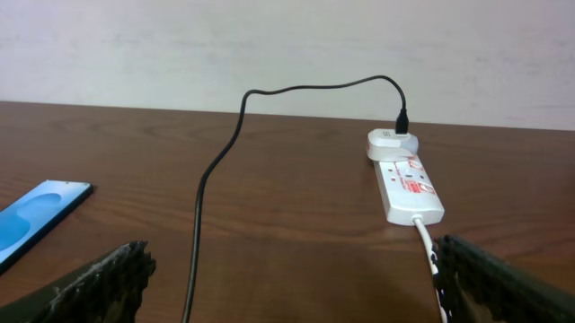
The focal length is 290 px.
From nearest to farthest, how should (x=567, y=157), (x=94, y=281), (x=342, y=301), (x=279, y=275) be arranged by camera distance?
(x=94, y=281) → (x=342, y=301) → (x=279, y=275) → (x=567, y=157)

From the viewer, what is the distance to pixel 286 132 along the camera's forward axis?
1.807 ft

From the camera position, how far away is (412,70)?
55.3 centimetres

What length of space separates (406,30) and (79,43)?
2.096ft

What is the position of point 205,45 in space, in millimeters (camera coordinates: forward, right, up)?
(565, -155, 224)

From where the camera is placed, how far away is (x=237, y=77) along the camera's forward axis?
23.32 inches

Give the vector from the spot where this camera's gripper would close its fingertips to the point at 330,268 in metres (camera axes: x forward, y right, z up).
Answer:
(0.193, 0.045, -0.073)

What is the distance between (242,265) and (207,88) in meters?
0.425

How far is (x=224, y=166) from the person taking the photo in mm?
450

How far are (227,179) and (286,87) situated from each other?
0.261 metres

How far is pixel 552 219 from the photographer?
347 millimetres

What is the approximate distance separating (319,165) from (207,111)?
315 mm

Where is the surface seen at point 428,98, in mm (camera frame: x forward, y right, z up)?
(578, 285, 124)

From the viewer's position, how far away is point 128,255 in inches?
3.45

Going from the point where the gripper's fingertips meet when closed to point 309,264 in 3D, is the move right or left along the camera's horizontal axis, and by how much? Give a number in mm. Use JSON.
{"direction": "right", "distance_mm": 25}

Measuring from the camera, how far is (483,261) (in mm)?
72

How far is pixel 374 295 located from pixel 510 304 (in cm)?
22.4

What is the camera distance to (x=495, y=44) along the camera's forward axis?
516 millimetres

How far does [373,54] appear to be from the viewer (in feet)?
1.789

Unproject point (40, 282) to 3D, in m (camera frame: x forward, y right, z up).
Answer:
(0.278, -0.234, -0.117)

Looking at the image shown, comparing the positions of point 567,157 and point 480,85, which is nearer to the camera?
point 567,157

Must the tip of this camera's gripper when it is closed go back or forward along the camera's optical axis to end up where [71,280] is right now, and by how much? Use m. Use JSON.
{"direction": "back", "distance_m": 0.024}

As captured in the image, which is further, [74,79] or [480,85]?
[74,79]

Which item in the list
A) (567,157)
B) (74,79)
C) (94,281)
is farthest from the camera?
(74,79)

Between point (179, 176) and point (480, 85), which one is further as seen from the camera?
point (480, 85)

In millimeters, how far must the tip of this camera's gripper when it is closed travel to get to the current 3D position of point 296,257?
216

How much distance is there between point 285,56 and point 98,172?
0.379 m
